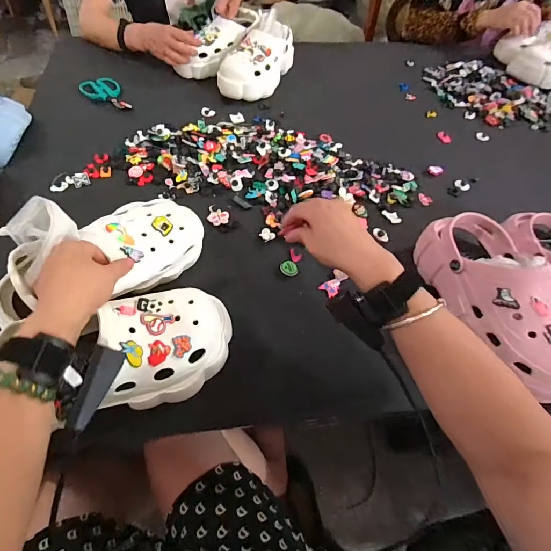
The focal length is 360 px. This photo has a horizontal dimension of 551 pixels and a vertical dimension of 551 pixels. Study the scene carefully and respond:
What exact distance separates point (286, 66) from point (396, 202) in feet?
1.505

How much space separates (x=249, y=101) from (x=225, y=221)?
361 millimetres

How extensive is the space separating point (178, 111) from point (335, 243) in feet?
1.762

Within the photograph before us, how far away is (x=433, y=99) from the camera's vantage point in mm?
900

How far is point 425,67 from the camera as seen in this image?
3.240 feet

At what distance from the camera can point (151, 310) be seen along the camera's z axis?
15.79 inches

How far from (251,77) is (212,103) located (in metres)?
0.101

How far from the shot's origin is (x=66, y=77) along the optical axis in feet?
2.342

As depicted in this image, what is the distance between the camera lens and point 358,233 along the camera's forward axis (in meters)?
0.410

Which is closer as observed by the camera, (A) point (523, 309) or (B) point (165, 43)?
(A) point (523, 309)

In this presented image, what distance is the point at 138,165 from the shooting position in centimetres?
62.1

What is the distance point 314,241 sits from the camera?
439 millimetres

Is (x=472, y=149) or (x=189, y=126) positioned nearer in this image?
(x=189, y=126)

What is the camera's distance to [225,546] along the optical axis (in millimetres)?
491

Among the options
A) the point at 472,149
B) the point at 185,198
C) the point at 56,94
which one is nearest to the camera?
the point at 185,198

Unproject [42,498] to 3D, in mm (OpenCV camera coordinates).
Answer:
(-328, 307, 507)

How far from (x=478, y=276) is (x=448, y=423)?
0.198 metres

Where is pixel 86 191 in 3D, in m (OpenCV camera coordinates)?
(-0.327, -0.147, 0.580)

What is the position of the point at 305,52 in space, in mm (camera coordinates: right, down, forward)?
(75, -575, 890)

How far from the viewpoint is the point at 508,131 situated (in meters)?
0.863

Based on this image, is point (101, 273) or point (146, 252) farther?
point (146, 252)

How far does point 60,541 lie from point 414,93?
1107 mm

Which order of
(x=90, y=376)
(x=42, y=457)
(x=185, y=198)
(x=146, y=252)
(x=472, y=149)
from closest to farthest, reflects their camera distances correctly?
1. (x=42, y=457)
2. (x=90, y=376)
3. (x=146, y=252)
4. (x=185, y=198)
5. (x=472, y=149)
